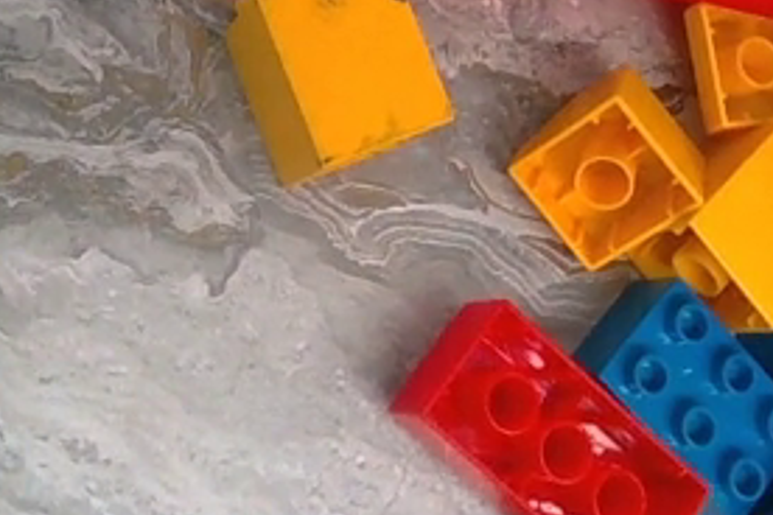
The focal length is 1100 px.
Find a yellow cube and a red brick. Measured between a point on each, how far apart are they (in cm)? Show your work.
Yellow cube: pixel (337, 65), depth ~ 22.6 cm
Red brick: pixel (550, 449), depth ~ 24.0 cm
Difference across the image ~ 9.6 cm
Depth difference = 24.0 - 22.6 = 1.4 cm
Straight-line distance = sqrt(difference across the image**2 + depth difference**2) = sqrt(9.6**2 + 1.4**2) = 9.7 cm
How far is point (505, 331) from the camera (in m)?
0.236
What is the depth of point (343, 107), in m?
0.224
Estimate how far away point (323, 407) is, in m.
0.243
